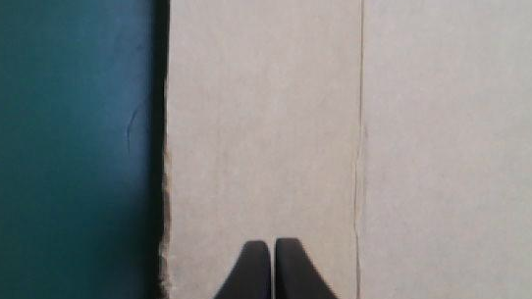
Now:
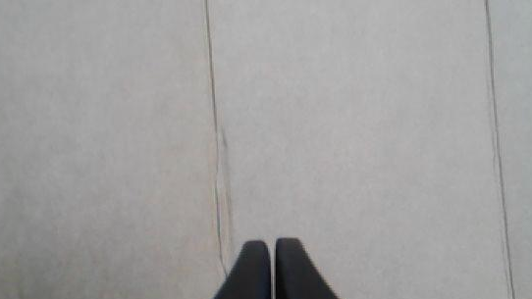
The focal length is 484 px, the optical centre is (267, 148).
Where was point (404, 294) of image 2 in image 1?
[510, 284]
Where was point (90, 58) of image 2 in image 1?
[277, 62]
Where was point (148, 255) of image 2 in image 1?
[304, 213]
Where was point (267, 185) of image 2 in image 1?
[398, 172]
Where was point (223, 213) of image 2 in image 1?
[361, 190]
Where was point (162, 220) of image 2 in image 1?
[316, 188]
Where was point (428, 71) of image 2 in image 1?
out of view
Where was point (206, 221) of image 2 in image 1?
[348, 194]
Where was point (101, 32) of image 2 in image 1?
[286, 43]
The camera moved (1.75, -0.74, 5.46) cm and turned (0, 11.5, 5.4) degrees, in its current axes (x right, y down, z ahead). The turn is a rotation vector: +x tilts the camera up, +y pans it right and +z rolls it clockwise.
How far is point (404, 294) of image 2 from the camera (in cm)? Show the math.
Same point in image 1: (510, 284)
Lens distortion: small
Without the rotation = (510, 284) rotated by (0, -11.5, -5.4) degrees = (409, 256)
Shift in y = 256 − 294 = -38 px
Pixels from centre = 256 − 148 = 108 px
Depth = (focal length × move down − pixels from centre × move ahead) ÷ shift = (484 × (-0.74) − 108 × 5.46) ÷ (-38) = (-358.16 − 589.68) ÷ (-38) = -947.84 ÷ (-38) = 24.9 cm
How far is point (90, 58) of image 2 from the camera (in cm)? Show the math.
Same point in image 1: (277, 62)
Lens distortion: small
Without the rotation = (277, 62) rotated by (0, -11.5, -5.4) degrees = (171, 65)
Shift in x = 171 − 90 = 81 px
Pixels from centre = 171 − 267 = -96 px
Depth = (focal length × move right − pixels from centre × move ahead) ÷ shift = (484 × 1.75 − (-96) × 5.46) ÷ 81 = (847 − (-524.16)) ÷ 81 = 1371.16 ÷ 81 = 16.9 cm
